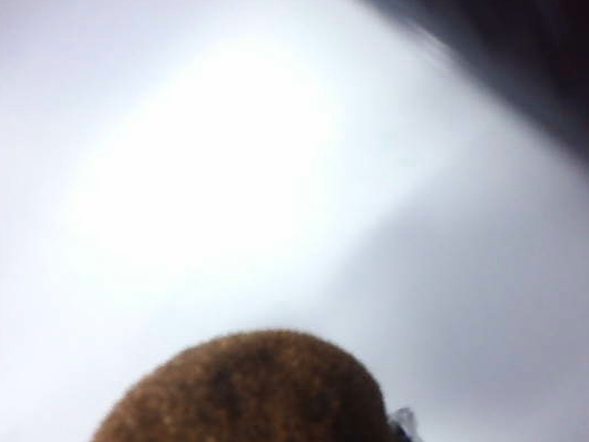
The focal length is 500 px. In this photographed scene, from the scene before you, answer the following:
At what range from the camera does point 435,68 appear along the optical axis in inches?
7.25

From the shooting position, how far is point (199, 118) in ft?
0.77

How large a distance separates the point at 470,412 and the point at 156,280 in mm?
145

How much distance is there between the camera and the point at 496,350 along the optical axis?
0.17 meters

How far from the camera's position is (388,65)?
0.634 ft

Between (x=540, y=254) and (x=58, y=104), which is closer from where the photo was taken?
(x=540, y=254)

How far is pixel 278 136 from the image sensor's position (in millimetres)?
214

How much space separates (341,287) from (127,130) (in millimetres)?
137

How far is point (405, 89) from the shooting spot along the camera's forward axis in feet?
0.62

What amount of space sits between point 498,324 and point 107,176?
19.4cm

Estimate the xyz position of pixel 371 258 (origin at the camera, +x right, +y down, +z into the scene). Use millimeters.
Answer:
(29, 14, 189)

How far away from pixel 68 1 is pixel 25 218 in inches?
4.83

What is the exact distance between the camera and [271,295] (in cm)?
20.7

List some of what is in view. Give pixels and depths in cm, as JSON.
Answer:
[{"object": "kiwi", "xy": [236, 408], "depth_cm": 6.9}]

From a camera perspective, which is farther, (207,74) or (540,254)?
(207,74)

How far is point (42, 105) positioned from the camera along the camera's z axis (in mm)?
289

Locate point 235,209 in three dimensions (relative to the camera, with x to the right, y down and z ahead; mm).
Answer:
(-25, -5, 220)

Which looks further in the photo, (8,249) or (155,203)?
(8,249)
